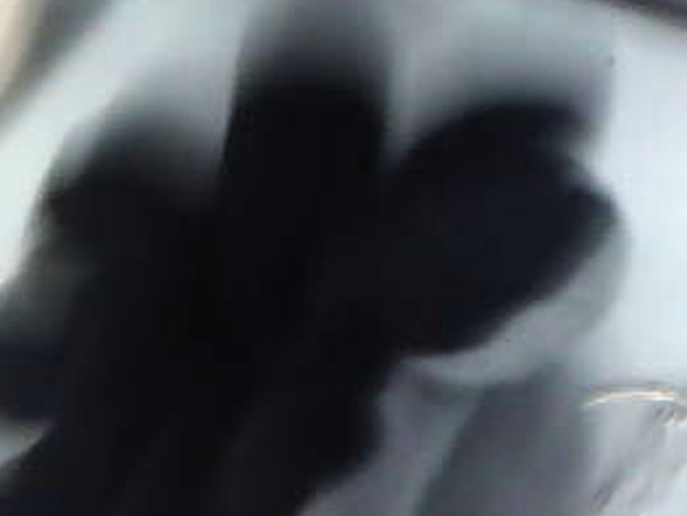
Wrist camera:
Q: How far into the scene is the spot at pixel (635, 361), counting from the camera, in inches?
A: 6.7
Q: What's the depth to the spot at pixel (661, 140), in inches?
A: 6.8
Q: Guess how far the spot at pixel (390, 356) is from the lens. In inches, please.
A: 6.6
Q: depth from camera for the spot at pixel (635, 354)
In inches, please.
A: 6.7
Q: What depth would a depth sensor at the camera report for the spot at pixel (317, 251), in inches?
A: 6.7
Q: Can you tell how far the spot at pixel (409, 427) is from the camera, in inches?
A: 6.6
